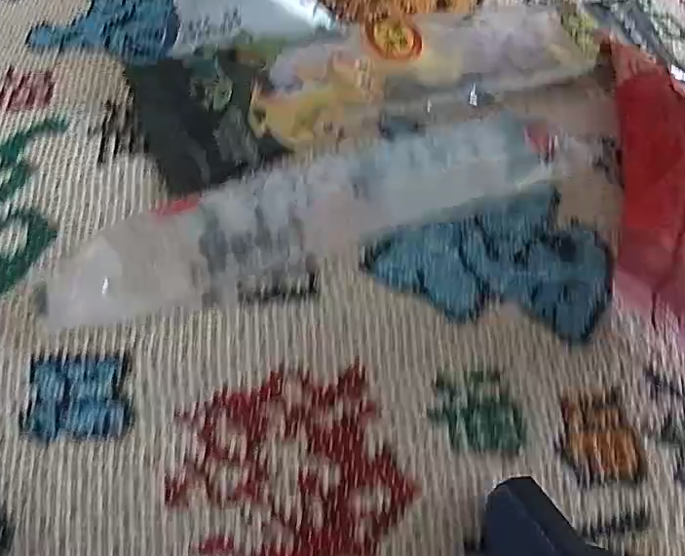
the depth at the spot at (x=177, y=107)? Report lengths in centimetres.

15.2 cm

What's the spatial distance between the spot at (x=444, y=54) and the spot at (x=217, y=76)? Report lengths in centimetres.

7.0 cm

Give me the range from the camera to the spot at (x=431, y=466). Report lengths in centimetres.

11.9 cm

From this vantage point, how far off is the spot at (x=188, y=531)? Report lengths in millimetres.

104 mm

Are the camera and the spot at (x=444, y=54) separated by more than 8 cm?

yes

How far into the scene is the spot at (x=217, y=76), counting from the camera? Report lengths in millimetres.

156 mm

